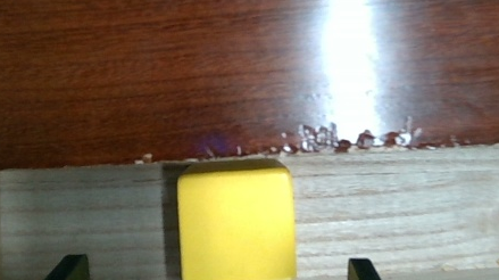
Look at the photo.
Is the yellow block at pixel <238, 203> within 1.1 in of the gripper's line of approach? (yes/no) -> yes
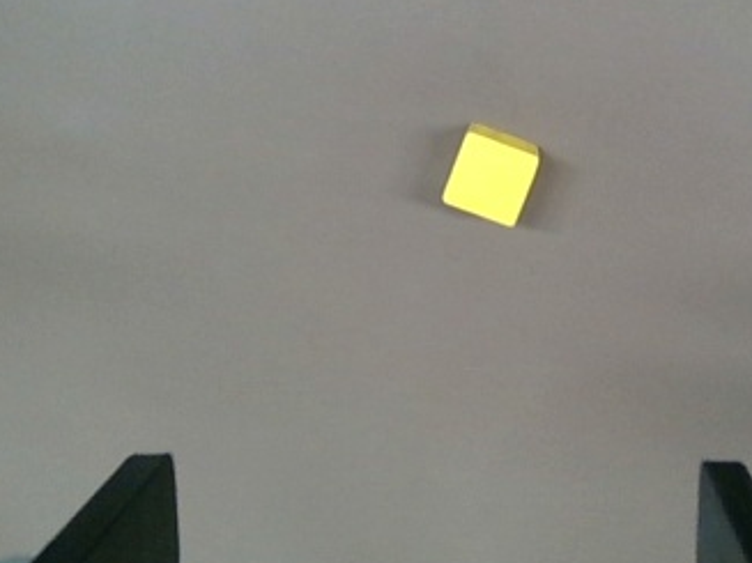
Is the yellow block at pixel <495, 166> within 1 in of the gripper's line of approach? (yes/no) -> yes
